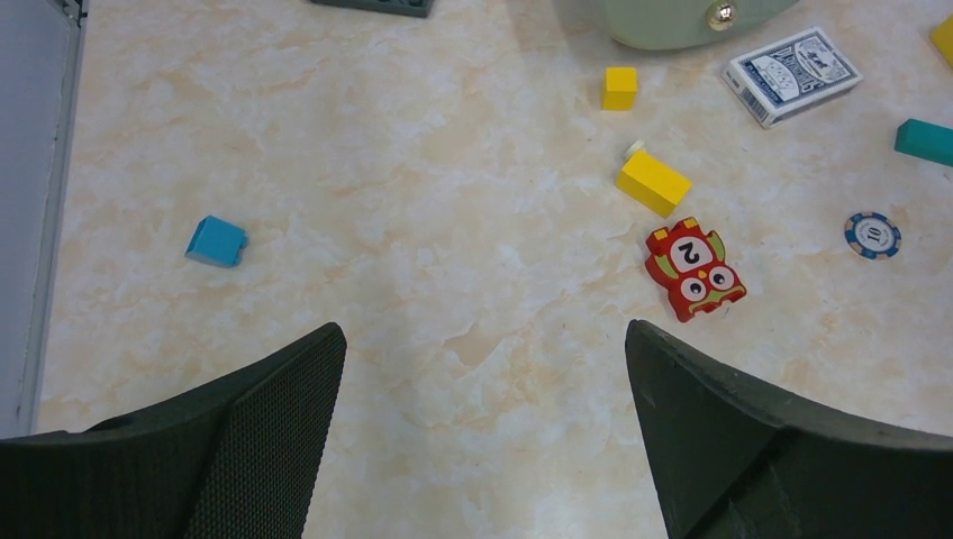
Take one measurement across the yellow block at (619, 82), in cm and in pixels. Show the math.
Real size: about 3.4 cm
Endpoints: (619, 67), (619, 109)
Apparent size = 109 - 67 = 42 px
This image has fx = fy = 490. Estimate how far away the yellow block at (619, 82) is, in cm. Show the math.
Depth = focal length * real size / apparent size = 490 * 3.4 / 42 = 39.7 cm
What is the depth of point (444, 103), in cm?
43.5
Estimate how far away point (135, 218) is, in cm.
40.8
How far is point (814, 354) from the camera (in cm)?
34.6
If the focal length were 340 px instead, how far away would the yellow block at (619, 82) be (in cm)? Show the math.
Depth = focal length * real size / apparent size = 340 * 3.4 / 42 = 27.5 cm
